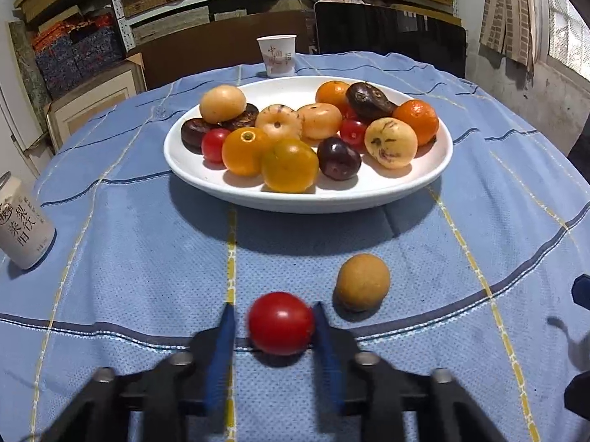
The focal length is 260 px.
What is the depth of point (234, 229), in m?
0.171
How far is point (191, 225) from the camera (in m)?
0.180
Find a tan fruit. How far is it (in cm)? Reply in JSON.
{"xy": [363, 281], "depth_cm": 11.3}
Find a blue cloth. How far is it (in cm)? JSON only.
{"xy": [129, 263], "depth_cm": 16.1}
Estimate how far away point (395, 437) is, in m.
0.044
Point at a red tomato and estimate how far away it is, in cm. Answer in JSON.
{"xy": [280, 323], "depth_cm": 10.3}
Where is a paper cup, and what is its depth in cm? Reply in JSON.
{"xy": [277, 55], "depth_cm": 36.8}
